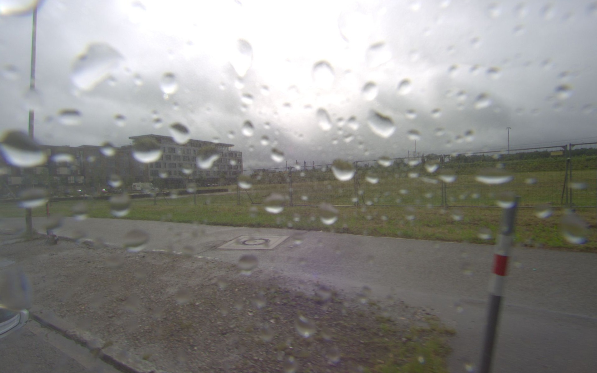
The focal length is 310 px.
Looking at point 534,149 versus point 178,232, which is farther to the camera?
point 534,149

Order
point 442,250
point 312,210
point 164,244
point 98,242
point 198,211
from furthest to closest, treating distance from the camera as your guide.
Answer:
point 198,211 > point 312,210 > point 98,242 > point 164,244 > point 442,250

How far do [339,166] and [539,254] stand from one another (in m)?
9.06

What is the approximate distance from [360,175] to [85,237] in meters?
10.1

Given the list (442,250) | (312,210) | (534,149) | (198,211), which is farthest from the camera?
(198,211)

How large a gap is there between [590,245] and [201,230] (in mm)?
8711

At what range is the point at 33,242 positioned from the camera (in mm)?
8927

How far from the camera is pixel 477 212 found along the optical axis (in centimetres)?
996

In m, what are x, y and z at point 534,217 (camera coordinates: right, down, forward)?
(6.34, 0.64, 8.20)

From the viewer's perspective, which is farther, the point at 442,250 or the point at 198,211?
the point at 198,211

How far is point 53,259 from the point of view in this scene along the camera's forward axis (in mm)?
6875

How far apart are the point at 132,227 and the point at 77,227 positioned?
254 centimetres

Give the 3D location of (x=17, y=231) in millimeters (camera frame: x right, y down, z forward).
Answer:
(-10310, 1388, 11181)

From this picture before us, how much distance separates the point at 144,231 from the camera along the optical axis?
959 cm

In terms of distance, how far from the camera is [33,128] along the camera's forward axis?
379 inches

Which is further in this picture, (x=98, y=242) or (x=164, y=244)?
(x=98, y=242)

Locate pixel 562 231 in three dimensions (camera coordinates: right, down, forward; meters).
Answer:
(5.39, 0.78, 6.23)

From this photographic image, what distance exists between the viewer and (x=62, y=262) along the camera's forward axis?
21.0 ft

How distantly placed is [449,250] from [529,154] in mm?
6277

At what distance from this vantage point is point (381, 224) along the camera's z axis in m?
8.21

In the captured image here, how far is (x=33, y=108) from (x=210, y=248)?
802cm

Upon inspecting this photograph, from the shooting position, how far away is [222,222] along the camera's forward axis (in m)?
9.91

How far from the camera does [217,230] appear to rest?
882 centimetres
